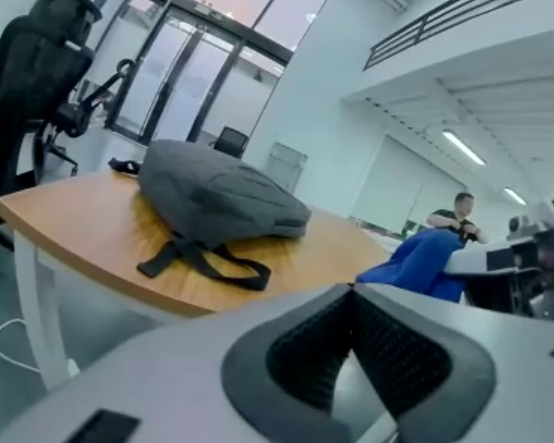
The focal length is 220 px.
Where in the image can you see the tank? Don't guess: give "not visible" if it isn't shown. not visible
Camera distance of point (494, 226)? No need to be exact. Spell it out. Four hundred thirty centimetres
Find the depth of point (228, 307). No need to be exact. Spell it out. Thirty-three centimetres
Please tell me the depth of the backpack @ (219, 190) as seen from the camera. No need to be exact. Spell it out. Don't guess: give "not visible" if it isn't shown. Thirty-nine centimetres
